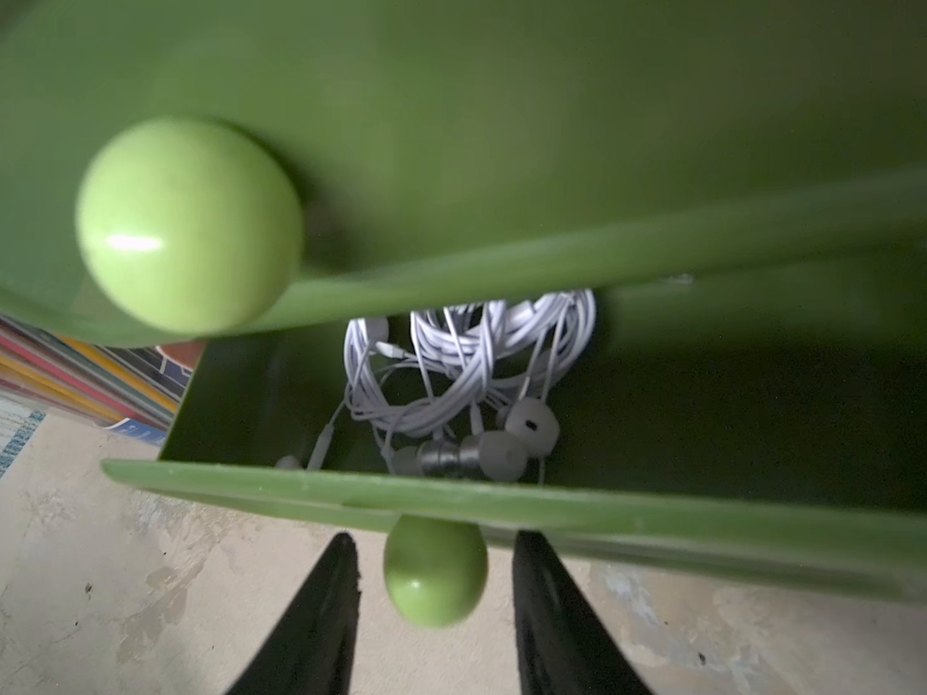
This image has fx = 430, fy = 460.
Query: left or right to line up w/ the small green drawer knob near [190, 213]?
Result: Left.
